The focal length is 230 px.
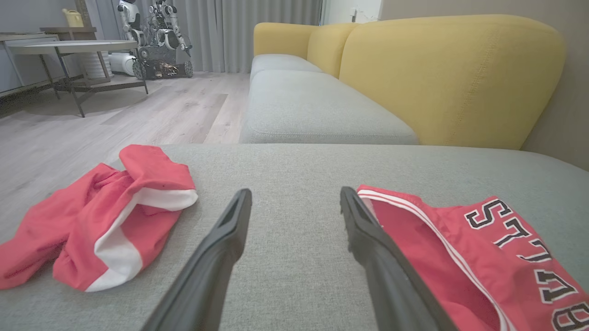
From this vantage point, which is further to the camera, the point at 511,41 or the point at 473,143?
the point at 473,143

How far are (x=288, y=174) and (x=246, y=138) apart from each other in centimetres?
34.3

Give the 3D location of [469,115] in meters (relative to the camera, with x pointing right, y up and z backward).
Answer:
(0.489, 0.169, -0.617)

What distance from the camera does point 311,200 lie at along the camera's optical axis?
0.304 metres

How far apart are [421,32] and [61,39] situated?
2.945m

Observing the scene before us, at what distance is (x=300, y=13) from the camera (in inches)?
124.25

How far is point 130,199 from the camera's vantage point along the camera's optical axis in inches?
7.72

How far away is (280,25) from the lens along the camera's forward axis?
8.325 ft

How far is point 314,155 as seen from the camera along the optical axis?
430mm

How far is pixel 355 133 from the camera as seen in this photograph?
2.160 ft

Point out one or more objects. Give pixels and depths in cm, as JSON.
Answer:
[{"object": "jersey", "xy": [483, 257], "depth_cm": 19.1}, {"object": "low table", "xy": [69, 48], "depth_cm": 135.7}]

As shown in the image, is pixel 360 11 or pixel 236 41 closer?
pixel 360 11

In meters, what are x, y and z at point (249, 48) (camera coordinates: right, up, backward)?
(-0.680, 1.902, -3.315)

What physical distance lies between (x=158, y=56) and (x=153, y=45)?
0.222 meters

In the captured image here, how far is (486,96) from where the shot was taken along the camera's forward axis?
0.584m

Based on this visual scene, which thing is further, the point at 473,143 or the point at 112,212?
the point at 473,143

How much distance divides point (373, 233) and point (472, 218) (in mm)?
244

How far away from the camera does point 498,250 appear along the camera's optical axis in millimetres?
194
